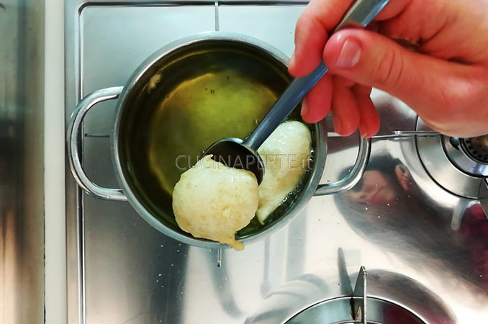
At its longest, the pot handle at (76, 144) measures roughly 72 mm.
The actual length of the fried dough ball at (283, 164) is close to 84 mm.
The longest visible dimension of the metal saucepan is 237 mm.
